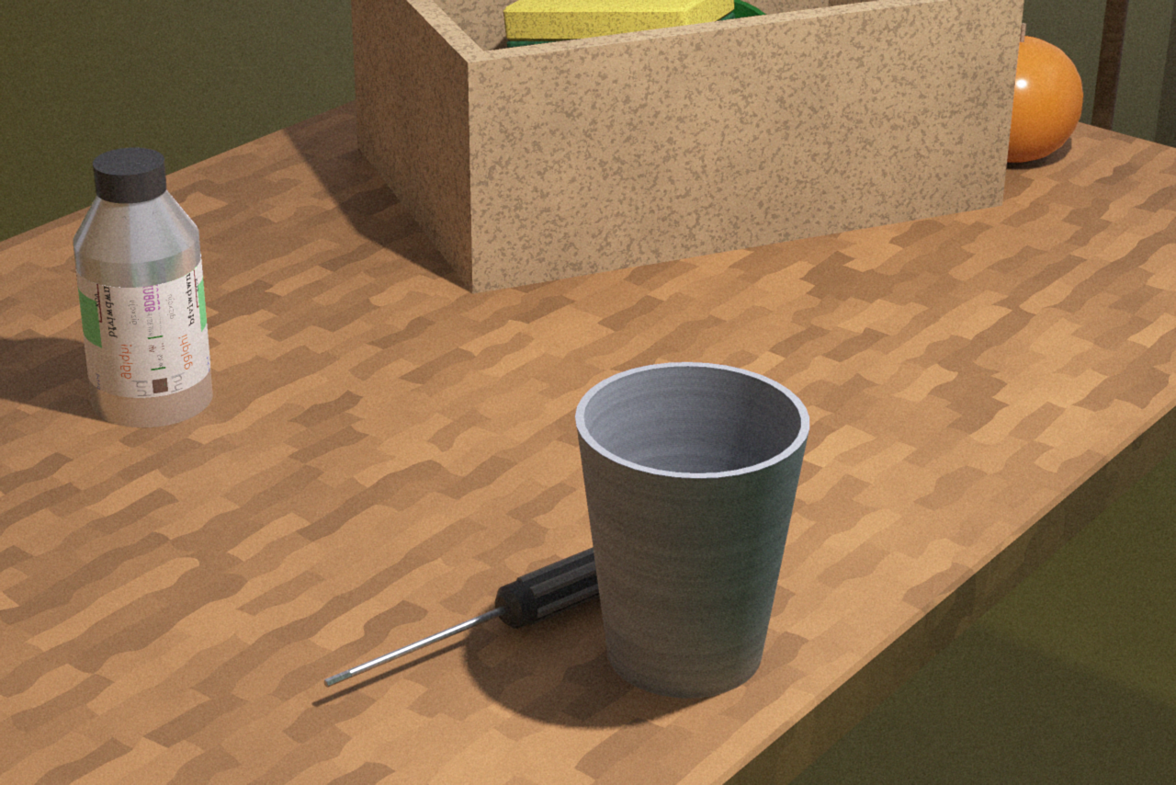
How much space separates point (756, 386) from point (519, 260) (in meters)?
0.307

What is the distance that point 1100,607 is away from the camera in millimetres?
2254

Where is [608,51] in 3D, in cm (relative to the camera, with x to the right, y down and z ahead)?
(1.0, -16.3, 105.5)

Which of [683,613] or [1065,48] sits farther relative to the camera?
[1065,48]

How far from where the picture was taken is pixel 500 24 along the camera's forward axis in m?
1.236

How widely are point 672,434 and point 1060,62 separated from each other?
48.7cm

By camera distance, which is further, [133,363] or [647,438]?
[133,363]

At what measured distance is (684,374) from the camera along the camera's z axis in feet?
2.664

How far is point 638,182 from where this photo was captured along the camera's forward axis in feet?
3.591

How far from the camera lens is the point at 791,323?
1.063 meters

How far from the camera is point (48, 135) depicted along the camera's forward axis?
333.5 centimetres

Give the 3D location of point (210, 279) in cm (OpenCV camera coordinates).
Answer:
(-18.8, -5.6, 110.0)

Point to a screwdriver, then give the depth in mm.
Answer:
[514, 605], 828 mm

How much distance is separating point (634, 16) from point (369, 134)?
17.6 centimetres

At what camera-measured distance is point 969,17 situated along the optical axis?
1.123 meters

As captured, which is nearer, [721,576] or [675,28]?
[721,576]

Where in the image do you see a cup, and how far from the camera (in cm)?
(689,529), 75.4 cm

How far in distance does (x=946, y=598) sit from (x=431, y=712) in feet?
0.694

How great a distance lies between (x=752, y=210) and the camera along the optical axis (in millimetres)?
1127
